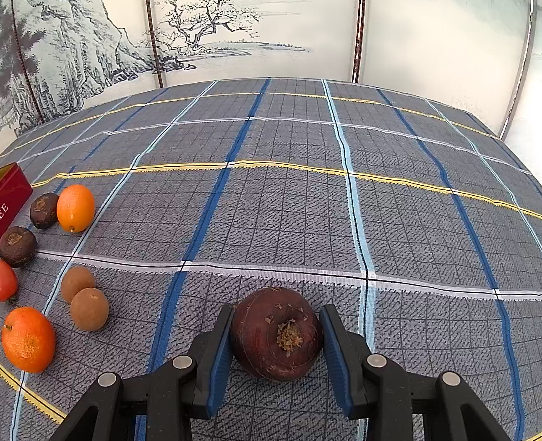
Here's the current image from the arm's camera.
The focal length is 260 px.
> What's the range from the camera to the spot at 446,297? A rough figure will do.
About 124 mm.
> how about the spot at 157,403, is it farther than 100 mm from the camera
No.
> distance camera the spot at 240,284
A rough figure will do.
About 138 mm.
